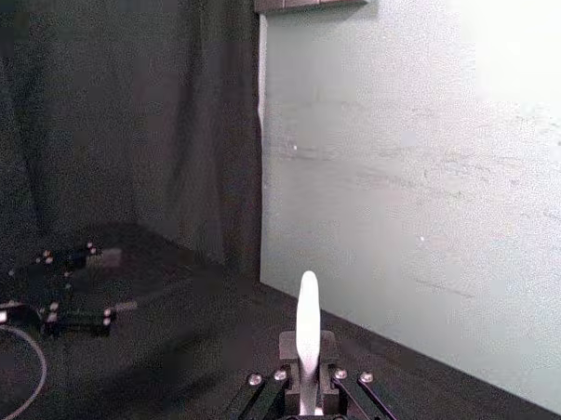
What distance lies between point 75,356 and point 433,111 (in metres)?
0.664

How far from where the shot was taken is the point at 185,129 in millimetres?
838

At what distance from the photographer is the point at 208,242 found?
0.945 metres

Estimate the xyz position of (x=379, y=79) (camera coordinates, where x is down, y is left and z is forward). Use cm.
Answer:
(-25.5, -19.2, 70.8)

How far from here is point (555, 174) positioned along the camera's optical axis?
0.569 m

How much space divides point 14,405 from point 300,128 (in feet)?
2.259

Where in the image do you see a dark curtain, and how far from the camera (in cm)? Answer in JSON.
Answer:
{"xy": [124, 122], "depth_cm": 76.5}

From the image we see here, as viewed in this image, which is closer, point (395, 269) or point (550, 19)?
point (550, 19)

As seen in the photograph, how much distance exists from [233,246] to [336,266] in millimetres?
273

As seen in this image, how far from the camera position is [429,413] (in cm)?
36.3

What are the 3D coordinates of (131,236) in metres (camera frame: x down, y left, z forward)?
(0.056, 0.312, 0.768)

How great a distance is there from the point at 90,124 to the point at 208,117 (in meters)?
0.249

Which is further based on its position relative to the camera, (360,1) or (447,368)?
(360,1)

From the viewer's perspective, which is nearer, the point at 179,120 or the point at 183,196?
the point at 179,120

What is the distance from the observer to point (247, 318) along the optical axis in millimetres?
501

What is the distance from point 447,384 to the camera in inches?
15.68

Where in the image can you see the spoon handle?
(308, 336)

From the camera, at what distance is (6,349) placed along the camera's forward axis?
0.422 m

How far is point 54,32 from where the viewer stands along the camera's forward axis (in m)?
0.638
